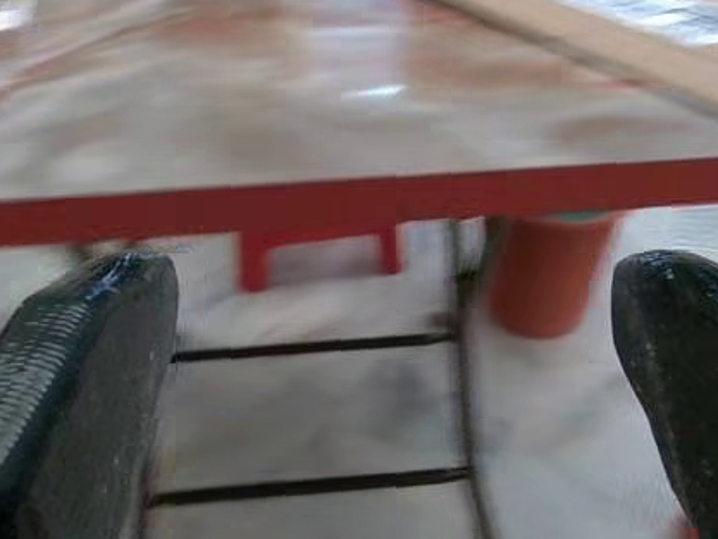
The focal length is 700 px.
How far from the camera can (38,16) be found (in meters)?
0.397

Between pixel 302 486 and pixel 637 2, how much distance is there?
0.686 m

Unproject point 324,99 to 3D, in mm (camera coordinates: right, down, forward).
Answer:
(-15, -72, 289)

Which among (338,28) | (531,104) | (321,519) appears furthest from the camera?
(321,519)

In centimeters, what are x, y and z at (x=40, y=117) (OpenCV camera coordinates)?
(-13.3, -6.3, 28.2)

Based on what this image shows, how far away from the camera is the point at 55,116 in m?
0.284

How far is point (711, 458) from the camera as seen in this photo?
0.261 ft

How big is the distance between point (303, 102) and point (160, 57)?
96 mm

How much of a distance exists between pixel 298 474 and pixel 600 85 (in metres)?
0.793

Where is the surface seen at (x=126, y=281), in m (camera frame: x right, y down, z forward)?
(-0.027, 0.001, 0.082)

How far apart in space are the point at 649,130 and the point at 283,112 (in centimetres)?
14.2

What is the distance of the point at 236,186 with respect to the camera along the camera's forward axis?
235mm

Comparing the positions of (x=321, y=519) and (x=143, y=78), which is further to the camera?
(x=321, y=519)

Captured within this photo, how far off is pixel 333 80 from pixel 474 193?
10.0 centimetres

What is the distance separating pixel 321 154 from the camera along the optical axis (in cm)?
25.0

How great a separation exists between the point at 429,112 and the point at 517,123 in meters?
0.035

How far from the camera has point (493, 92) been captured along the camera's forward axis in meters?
0.291

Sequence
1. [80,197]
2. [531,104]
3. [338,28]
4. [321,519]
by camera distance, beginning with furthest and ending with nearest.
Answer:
[321,519] → [338,28] → [531,104] → [80,197]

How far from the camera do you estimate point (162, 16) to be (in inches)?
15.36

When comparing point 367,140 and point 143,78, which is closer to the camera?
point 367,140

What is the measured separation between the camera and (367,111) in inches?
10.96

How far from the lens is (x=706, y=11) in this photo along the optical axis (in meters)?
0.336

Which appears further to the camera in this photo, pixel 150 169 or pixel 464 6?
pixel 464 6
